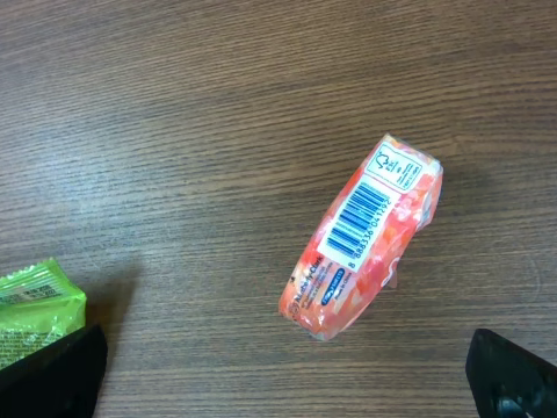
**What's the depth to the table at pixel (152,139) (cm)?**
It's roughly 20.6 centimeters from the lens.

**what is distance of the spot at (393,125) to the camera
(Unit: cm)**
Estimated at 18.1 centimeters.

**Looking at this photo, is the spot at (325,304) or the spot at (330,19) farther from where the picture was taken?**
The spot at (330,19), by depth.

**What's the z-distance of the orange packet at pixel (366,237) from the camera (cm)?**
It's 12.6 centimeters away.

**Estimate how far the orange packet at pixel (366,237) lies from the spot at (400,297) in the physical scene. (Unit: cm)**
6.4 centimeters

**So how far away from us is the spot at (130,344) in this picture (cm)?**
It's 20.0 centimeters away.

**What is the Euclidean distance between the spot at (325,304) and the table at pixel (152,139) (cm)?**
Best guess: 13.5 centimeters.

